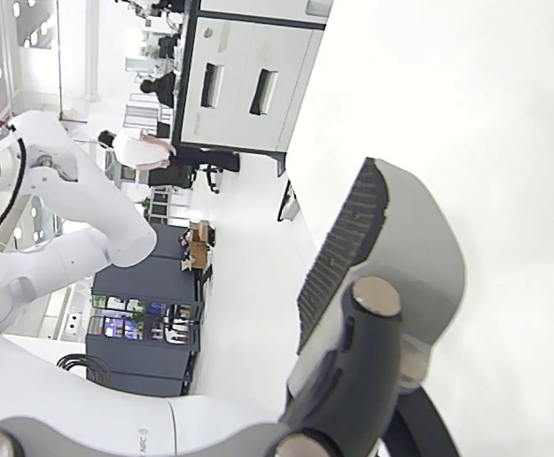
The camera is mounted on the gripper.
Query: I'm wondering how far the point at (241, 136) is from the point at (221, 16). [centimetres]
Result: around 34.2 centimetres
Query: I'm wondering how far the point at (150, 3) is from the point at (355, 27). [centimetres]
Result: around 164.6 centimetres
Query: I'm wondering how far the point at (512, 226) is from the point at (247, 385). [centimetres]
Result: around 302.1 centimetres
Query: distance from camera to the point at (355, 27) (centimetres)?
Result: around 62.0 centimetres
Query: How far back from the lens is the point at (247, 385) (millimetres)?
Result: around 3147 millimetres
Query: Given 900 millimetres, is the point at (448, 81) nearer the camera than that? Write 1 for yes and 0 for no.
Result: 1
